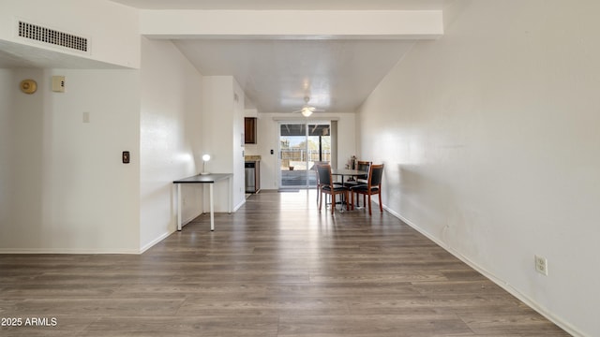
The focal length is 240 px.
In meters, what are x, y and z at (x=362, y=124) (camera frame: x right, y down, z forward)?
(1.72, -1.20, 6.64)

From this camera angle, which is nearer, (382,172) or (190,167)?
(190,167)

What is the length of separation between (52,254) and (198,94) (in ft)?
9.30

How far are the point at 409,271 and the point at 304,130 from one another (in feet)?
20.1

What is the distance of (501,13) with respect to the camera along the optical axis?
1.86 metres

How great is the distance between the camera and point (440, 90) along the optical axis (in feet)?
8.92

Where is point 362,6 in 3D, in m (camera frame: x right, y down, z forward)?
(0.65, -1.69, 2.50)

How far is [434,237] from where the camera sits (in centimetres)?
289

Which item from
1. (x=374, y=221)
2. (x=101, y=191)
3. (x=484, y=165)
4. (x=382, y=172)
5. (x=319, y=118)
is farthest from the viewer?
(x=319, y=118)

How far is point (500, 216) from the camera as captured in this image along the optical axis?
6.21 ft

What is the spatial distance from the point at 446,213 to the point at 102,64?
389 cm

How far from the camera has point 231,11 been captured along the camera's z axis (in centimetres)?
257

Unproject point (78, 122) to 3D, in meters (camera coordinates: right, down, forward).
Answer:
(-2.29, -0.48, 2.49)

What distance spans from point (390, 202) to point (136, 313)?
3968 mm

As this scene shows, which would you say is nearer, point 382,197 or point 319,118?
point 382,197

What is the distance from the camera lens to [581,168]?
1.33m

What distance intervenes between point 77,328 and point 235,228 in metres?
2.03

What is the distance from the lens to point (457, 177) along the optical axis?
2.41 metres

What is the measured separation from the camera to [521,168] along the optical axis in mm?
1689

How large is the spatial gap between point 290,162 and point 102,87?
224 inches

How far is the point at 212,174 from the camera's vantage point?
4.24 m

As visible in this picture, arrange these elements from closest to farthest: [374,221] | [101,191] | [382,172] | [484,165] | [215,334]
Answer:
1. [215,334]
2. [484,165]
3. [101,191]
4. [374,221]
5. [382,172]
